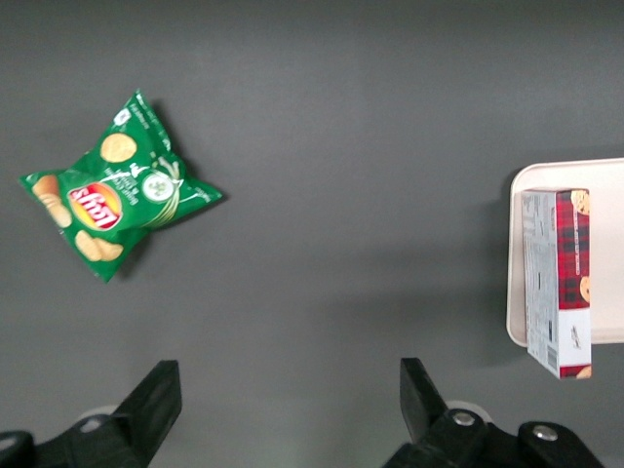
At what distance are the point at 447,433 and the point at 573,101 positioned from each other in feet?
1.812

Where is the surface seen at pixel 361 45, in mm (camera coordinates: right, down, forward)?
(60, -252, 489)

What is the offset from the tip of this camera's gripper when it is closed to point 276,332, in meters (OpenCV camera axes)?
(-0.045, 0.086, 0.396)

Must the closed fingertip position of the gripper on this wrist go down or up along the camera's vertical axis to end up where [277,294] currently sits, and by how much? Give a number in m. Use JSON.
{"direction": "down", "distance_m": 0.028}

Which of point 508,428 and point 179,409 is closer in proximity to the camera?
point 179,409

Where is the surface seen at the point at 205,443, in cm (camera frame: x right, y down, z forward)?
(-17.4, 32.3, 59.5)

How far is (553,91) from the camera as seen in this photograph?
49.2 cm

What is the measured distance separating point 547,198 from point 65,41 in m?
0.647

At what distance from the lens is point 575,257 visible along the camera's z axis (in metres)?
0.442

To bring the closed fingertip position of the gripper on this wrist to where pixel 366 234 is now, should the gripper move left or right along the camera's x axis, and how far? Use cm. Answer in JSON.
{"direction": "right", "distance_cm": 8.4}

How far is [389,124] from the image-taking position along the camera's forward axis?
505 mm

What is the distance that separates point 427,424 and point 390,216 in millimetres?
430

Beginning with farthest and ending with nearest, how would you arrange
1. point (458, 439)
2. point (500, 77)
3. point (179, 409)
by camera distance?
point (500, 77) → point (179, 409) → point (458, 439)

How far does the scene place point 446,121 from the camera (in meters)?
0.502

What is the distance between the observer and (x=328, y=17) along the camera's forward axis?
484 mm

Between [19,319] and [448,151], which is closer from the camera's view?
[448,151]

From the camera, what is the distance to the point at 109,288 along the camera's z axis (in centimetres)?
55.3

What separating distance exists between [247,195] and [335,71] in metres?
0.203

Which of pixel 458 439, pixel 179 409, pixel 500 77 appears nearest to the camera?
pixel 458 439

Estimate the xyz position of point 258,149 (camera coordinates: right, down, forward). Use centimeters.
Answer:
(-7.6, -12.2, 51.5)

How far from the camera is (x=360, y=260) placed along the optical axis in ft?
1.766

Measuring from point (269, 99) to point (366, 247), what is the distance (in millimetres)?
240

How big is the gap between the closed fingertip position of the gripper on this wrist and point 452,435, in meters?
0.082

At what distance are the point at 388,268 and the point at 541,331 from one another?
213 millimetres

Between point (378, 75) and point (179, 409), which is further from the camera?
point (378, 75)

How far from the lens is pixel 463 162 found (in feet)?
1.678

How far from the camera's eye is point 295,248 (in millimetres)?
537
